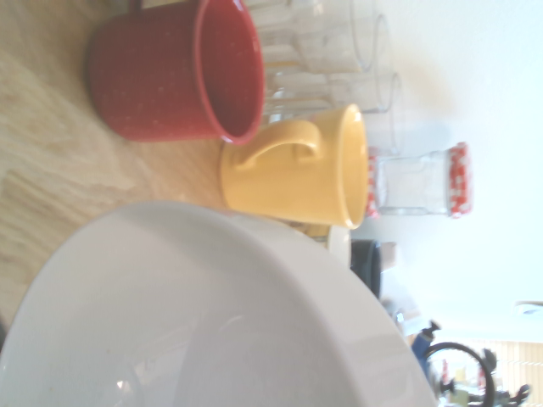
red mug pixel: <177, 71>
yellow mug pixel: <298, 170>
